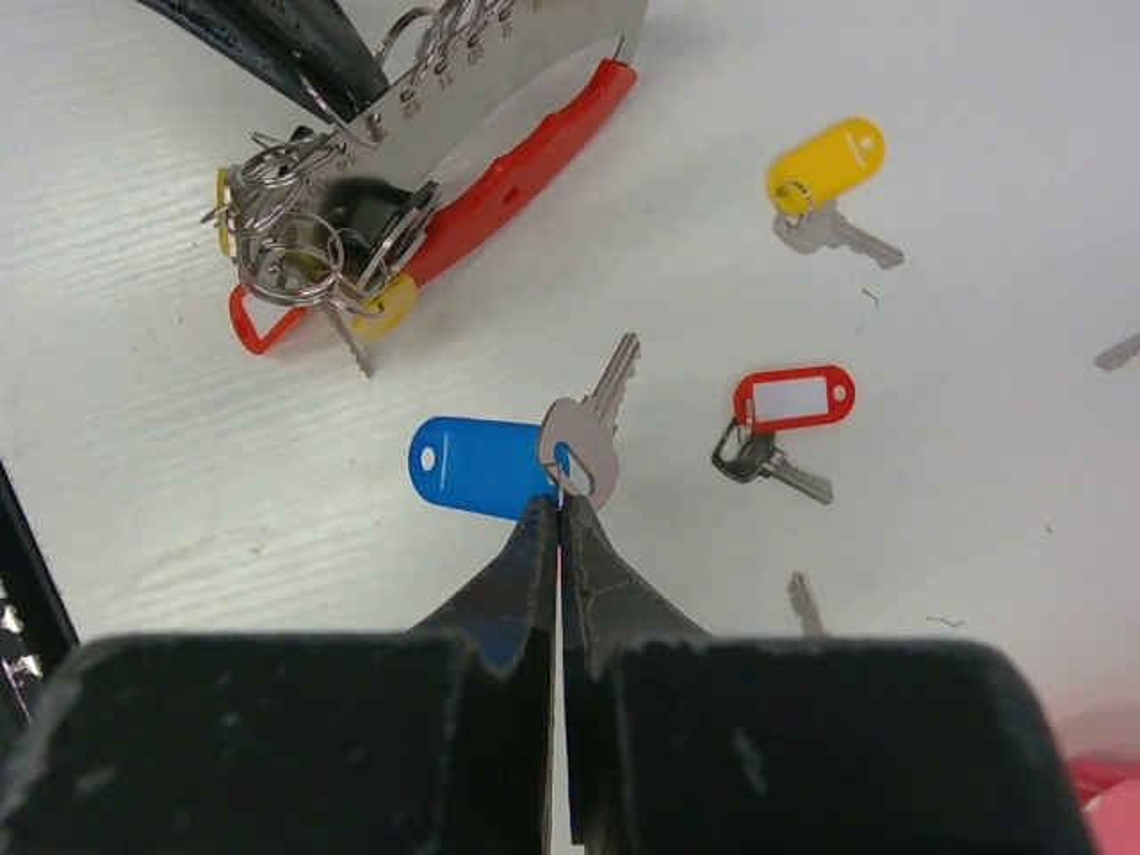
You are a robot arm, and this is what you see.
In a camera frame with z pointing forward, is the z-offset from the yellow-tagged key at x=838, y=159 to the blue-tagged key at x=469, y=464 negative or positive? negative
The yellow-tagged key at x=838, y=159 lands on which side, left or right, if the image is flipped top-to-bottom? right
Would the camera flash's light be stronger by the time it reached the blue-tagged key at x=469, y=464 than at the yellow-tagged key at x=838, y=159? yes
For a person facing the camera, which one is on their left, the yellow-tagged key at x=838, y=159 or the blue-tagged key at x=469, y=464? the yellow-tagged key
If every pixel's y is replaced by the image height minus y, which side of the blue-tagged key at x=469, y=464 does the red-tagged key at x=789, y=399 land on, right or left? right
